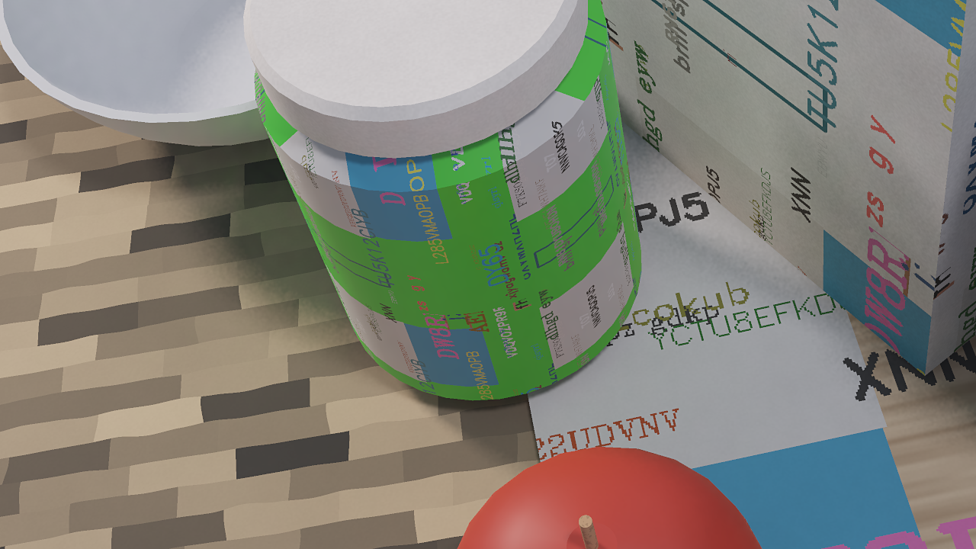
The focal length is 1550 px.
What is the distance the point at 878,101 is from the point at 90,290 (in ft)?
0.74

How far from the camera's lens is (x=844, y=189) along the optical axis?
34.3cm

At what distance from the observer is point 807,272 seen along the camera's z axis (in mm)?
384

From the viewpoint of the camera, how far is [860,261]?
35.7 cm

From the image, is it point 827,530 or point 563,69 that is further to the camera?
point 827,530

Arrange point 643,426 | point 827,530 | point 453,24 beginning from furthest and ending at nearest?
point 643,426, point 827,530, point 453,24

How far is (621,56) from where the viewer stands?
400mm

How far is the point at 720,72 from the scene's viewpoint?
1.176 feet

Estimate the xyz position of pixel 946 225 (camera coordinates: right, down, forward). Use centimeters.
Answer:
(9.5, -1.0, 31.9)

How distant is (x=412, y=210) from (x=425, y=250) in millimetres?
14

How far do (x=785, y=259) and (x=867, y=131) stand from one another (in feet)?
0.25

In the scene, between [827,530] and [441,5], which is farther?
[827,530]

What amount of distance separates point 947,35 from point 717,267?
127mm

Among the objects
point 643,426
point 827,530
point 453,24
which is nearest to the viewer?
point 453,24

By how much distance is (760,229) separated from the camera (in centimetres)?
39.2

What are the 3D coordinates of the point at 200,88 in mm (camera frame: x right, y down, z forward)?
(-85, -55, 460)

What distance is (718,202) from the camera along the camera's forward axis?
40.4 cm

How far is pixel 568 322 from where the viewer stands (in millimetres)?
359

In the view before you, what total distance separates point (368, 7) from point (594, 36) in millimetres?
47

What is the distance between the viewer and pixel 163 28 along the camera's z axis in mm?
477

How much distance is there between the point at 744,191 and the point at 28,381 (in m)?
0.20

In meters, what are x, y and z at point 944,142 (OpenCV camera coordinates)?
(0.088, -0.025, 0.298)
